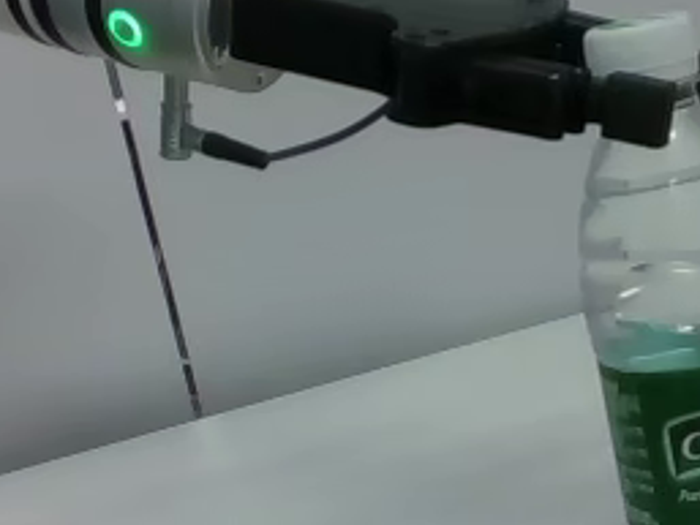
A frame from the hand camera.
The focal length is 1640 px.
depth from camera for the point at <31, 281> 34.1 inches
what is distance of the point at <23, 520> to the camera 30.2 inches
From the camera, how far is the point at <483, 422>? 30.0 inches
How far does the camera sit from the point at <300, 327>? 35.4 inches
Estimate the distance from the camera to the point at <635, 208>. 18.5 inches
How far is it from the point at <151, 121> over to the point at <121, 137>? 0.7 inches
depth of the point at <151, 121> 34.0 inches
How far into the scene is the point at <121, 137>, counting from the camera? 33.9 inches
